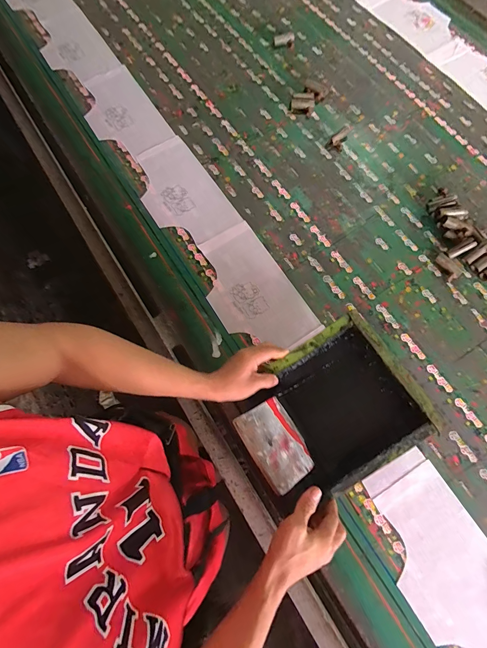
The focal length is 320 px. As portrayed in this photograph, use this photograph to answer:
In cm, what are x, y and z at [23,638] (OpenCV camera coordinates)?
(-13.3, 19.0, 19.8)

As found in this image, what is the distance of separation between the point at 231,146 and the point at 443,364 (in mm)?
702

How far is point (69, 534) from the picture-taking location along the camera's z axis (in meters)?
0.262

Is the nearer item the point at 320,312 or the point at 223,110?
the point at 320,312

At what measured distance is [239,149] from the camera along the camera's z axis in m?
0.797

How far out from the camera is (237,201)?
2.448 feet

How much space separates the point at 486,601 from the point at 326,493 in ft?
1.027

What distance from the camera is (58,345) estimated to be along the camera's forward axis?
38.4 centimetres

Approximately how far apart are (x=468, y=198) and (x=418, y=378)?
1.494 ft

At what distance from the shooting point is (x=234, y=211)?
2.425 ft

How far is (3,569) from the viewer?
0.204 meters

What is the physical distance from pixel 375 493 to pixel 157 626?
15.66 inches

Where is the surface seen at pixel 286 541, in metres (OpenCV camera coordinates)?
(0.056, 0.277, 0.405)

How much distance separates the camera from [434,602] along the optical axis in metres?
0.495

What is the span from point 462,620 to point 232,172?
3.143 ft

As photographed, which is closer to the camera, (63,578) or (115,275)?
(63,578)

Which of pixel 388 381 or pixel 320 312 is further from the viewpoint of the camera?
pixel 320 312

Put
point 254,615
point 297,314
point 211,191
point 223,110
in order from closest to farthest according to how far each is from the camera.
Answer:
1. point 254,615
2. point 297,314
3. point 211,191
4. point 223,110

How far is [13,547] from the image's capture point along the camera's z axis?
0.704 feet

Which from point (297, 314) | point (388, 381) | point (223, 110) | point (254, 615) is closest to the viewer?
point (254, 615)

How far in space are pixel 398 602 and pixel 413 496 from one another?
157 mm

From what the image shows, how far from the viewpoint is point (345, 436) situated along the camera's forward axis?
0.557 meters

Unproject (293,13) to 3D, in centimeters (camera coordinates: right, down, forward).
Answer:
(15.4, -94.0, 95.5)
